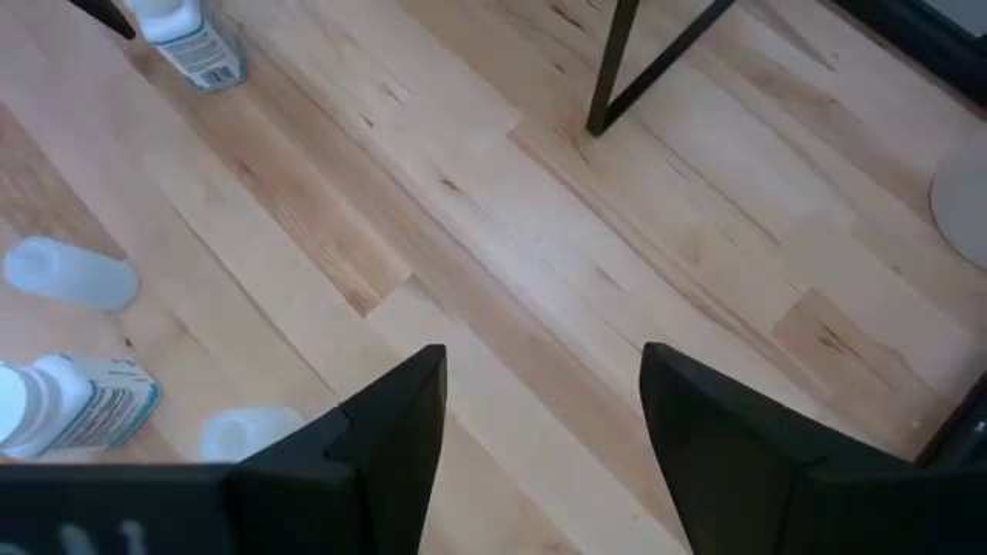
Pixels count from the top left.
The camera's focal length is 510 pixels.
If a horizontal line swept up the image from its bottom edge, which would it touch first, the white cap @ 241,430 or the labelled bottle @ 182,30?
The white cap
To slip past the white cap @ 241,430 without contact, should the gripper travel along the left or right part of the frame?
Right
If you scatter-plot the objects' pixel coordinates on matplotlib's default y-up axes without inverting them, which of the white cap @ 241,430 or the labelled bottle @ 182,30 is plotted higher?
The white cap
